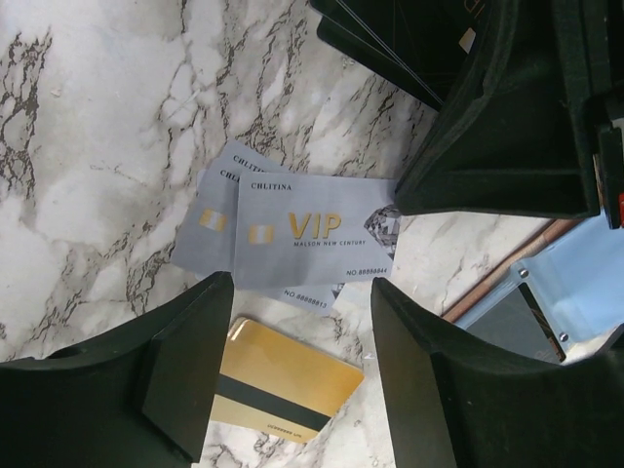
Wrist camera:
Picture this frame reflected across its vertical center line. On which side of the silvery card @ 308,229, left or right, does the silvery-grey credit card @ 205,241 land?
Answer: right
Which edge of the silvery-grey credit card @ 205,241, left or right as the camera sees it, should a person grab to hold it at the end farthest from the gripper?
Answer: left
